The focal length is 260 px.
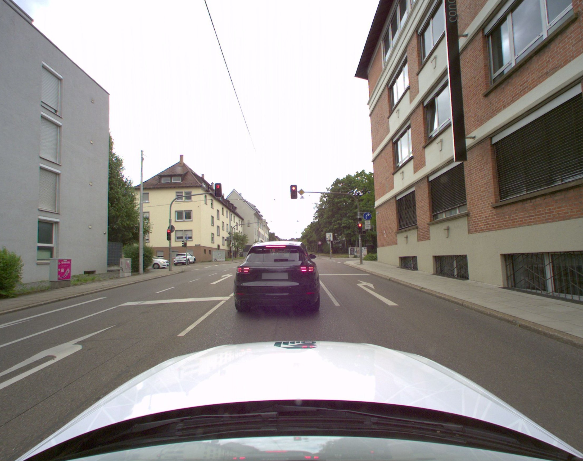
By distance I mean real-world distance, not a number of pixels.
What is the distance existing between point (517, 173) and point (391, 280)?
5515mm

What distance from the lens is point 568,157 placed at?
6191 millimetres

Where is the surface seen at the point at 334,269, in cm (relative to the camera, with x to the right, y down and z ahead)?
(286, 258, 1700)

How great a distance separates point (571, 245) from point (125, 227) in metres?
23.9

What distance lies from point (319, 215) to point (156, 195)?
28.8m

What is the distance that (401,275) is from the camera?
37.9ft

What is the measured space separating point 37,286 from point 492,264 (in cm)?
1872

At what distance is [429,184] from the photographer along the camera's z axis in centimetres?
1233

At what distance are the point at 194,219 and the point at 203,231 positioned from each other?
2.29 m

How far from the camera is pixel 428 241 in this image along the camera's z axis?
40.2 ft

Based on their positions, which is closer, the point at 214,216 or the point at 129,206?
the point at 129,206

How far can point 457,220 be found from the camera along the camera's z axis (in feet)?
33.2

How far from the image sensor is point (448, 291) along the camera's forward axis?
7568 mm

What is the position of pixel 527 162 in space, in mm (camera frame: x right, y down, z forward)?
(6557, -1841, 7259)

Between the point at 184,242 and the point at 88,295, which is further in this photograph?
the point at 184,242

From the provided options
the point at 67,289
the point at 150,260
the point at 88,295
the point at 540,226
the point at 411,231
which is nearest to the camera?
the point at 540,226

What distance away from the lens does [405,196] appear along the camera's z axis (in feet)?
54.3

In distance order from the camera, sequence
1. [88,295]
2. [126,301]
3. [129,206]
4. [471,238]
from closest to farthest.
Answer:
[126,301] → [471,238] → [88,295] → [129,206]

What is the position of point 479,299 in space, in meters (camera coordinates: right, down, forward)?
(4.76, 1.73, 6.42)

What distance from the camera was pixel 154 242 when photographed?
123 feet

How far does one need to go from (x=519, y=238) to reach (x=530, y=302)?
7.29ft

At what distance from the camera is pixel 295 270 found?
17.8 ft
